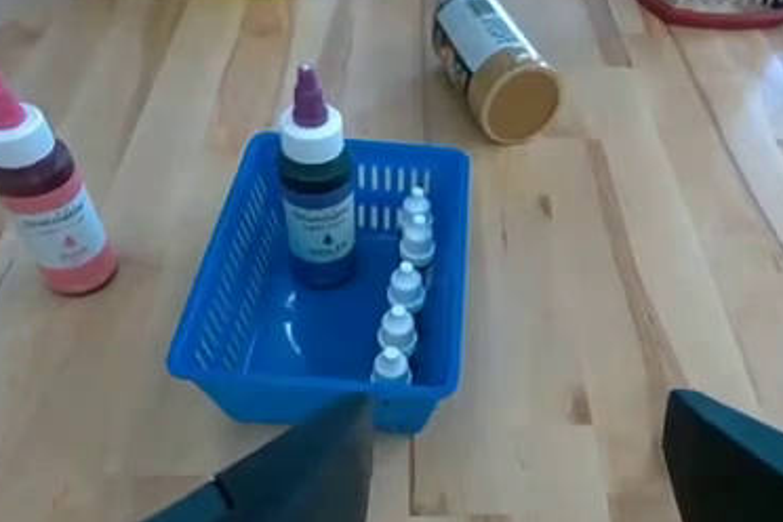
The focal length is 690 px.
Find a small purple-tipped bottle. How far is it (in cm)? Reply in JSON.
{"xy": [312, 161], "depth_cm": 30.1}
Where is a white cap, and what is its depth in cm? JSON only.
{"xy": [405, 280], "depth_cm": 31.8}
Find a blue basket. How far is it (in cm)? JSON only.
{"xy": [274, 346], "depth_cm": 33.9}
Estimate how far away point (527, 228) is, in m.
0.413
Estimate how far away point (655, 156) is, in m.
0.468
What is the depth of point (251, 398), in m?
0.279
